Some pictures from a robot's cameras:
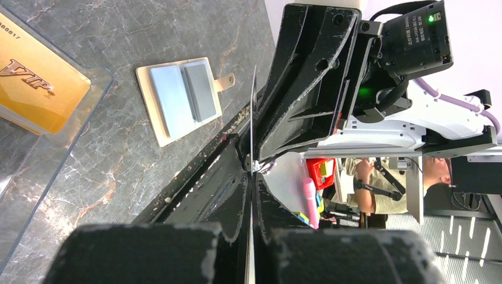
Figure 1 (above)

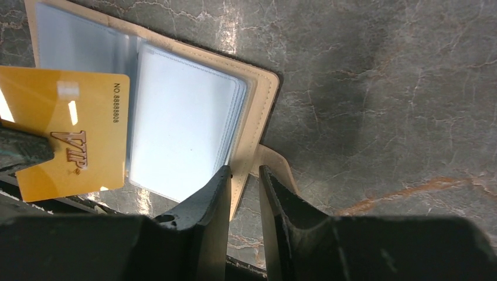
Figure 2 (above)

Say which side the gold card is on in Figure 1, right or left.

left

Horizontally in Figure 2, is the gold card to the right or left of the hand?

left

